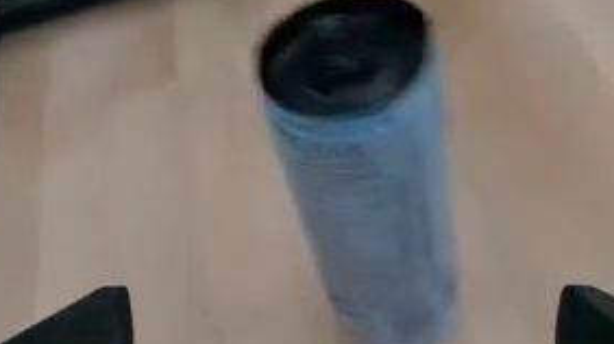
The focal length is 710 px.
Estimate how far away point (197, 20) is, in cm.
50.4
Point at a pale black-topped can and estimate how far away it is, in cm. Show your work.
Location: (349, 57)
Edges: (293, 189), (445, 162)
Span in the image = sqrt((445 - 293)**2 + (189 - 162)**2) = 154 px
Physical span ~ 5.3 cm
Distance from the camera = focal length * physical span / span in the image = 710 * 5.3 / 154 = 24.4 cm
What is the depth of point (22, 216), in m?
0.426
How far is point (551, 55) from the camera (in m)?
0.406
